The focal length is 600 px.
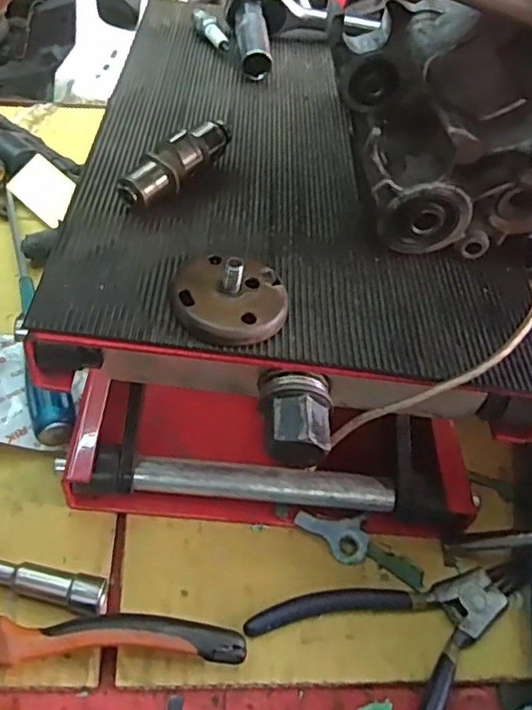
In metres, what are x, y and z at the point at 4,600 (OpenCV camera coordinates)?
(-0.140, 0.129, 0.326)

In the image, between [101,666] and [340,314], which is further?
[101,666]

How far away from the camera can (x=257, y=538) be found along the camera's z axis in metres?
0.365

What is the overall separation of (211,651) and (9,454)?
170 millimetres

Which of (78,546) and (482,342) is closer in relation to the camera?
(482,342)

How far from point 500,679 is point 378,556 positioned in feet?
0.256

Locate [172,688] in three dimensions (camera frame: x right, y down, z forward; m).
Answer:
(-0.048, 0.163, 0.317)

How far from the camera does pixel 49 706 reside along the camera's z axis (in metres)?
0.306

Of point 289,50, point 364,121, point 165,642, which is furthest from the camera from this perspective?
point 289,50

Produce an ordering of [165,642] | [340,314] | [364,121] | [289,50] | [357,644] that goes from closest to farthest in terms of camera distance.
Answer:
[340,314]
[165,642]
[357,644]
[364,121]
[289,50]

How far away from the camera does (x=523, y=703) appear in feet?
1.101

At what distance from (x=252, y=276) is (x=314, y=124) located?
0.159m

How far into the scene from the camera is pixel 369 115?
37.9 centimetres

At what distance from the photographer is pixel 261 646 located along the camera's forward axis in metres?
0.331

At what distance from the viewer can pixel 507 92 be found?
26.6 centimetres

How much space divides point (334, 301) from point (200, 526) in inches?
6.69

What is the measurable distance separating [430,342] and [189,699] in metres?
0.214

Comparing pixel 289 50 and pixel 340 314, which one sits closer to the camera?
pixel 340 314

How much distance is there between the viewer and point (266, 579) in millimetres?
351

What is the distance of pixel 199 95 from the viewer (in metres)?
0.366

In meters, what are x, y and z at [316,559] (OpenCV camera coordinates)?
(0.027, 0.114, 0.363)

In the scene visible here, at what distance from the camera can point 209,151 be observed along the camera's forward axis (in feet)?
0.977

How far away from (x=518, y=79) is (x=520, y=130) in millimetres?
28
